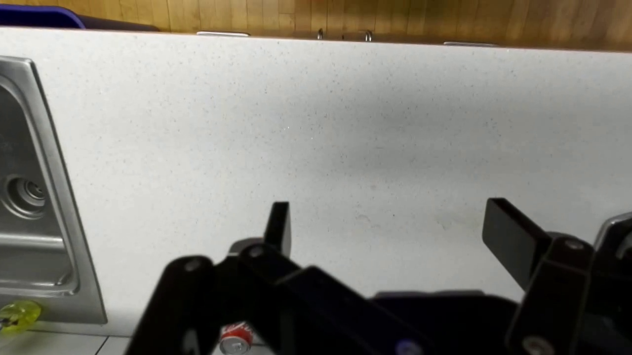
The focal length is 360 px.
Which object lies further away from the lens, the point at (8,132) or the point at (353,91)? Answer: In this photo, of the point at (8,132) and the point at (353,91), the more distant one is the point at (8,132).
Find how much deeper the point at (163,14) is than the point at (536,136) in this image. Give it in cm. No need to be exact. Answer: Relative to the point at (536,136), the point at (163,14) is further back by 88 centimeters.
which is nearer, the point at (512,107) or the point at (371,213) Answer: Comparing the point at (512,107) and the point at (371,213), the smaller distance from the camera belongs to the point at (512,107).
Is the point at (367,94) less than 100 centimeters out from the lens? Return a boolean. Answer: True
